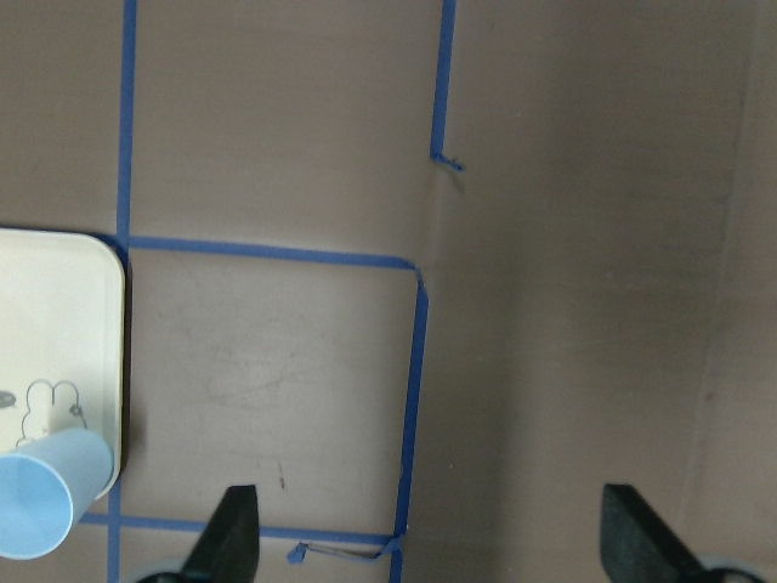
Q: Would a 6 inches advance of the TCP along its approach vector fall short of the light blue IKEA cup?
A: yes
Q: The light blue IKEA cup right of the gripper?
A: no
